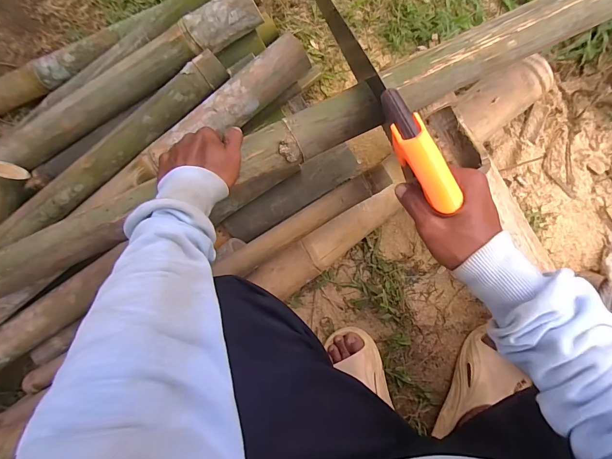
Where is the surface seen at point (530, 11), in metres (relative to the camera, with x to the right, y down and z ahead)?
(0.267, -0.258, 0.383)

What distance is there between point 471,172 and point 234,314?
26.7 centimetres

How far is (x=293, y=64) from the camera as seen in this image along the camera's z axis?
0.513 metres

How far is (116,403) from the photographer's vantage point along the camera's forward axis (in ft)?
0.861

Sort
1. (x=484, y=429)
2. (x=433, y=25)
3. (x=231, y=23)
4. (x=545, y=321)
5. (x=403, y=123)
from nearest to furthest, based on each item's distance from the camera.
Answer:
(x=545, y=321) → (x=403, y=123) → (x=484, y=429) → (x=231, y=23) → (x=433, y=25)

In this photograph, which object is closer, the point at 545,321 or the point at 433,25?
the point at 545,321

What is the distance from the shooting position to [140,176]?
537mm

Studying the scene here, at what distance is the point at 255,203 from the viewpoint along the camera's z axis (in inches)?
22.49

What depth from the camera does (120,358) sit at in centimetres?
27.4

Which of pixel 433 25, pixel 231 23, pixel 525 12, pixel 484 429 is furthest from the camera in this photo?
pixel 433 25

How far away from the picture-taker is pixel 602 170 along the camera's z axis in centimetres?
57.7

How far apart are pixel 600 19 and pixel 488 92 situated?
15.8cm

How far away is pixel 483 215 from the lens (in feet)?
0.935

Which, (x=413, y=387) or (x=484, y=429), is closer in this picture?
(x=484, y=429)

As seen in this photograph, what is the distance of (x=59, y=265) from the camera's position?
1.551 ft

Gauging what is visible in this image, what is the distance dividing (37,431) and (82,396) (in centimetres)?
3.0

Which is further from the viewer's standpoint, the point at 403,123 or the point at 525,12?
the point at 525,12

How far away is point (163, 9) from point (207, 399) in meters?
0.624

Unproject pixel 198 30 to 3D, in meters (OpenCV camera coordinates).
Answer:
(-0.165, -0.311, 0.531)

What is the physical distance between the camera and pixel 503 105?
53.7cm

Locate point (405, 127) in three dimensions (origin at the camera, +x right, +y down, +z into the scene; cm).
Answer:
(9.7, -9.9, 32.1)

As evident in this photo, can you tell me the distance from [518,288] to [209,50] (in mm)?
525

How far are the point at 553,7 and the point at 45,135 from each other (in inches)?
29.86
